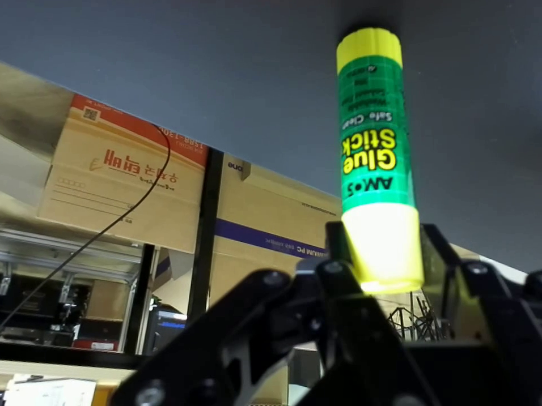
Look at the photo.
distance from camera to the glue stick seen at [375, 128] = 0.163 m.
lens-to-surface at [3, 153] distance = 1.170 m.
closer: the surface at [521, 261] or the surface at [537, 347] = The surface at [537, 347].
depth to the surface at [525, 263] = 0.441 m.
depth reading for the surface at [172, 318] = 3.177 m.
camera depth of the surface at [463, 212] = 0.343 m.
